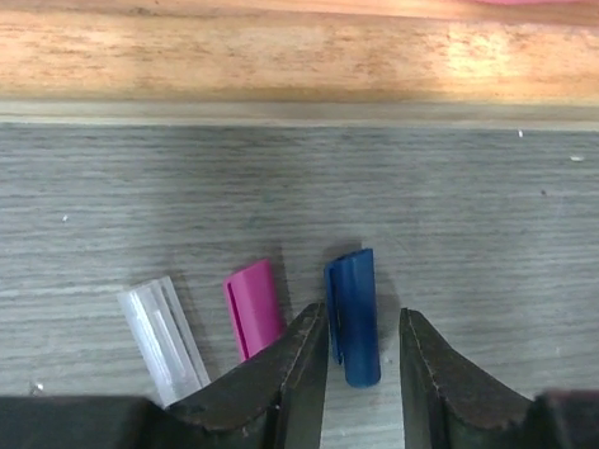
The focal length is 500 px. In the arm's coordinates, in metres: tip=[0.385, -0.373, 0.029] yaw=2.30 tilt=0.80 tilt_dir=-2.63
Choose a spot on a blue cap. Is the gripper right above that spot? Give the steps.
Blue cap: pixel (349, 274)
Where the gripper would land: (360, 317)
Error right in the image: about -0.004 m
Error up in the image: about 0.013 m
Image right, in the arm's axes = (cos(yaw), sin(yaw)) = (cos(2.30), sin(2.30)) = (-0.666, 0.746)
Image up, in the arm's axes = (-sin(yaw), cos(yaw)) = (-0.746, -0.666)
Move = error right * image right + error up * image up = -0.004 * (-0.666, 0.746) + 0.013 * (-0.746, -0.666) = (-0.007, -0.012) m
New position = tip + move = (0.385, -0.373) + (-0.007, -0.012) = (0.378, -0.385) m
Distance to move = sqrt((-0.007)^2 + (-0.012)^2) = 0.014 m
Lined up (within 0.02 m)? 0.014 < 0.02, so yes
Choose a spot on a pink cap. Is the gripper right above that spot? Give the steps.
Pink cap: pixel (250, 293)
Where the gripper would land: (360, 317)
Error right in the image: about -0.032 m
Error up in the image: about 0.009 m
Image right, in the arm's axes = (cos(yaw), sin(yaw)) = (cos(2.30), sin(2.30)) = (-0.666, 0.746)
Image up, in the arm's axes = (-sin(yaw), cos(yaw)) = (-0.746, -0.666)
Move = error right * image right + error up * image up = -0.032 * (-0.666, 0.746) + 0.009 * (-0.746, -0.666) = (0.015, -0.030) m
New position = tip + move = (0.385, -0.373) + (0.015, -0.030) = (0.400, -0.403) m
Distance to move = sqrt(0.015^2 + (-0.030)^2) = 0.034 m
Lined up (within 0.02 m)? 0.034 >= 0.02, so no
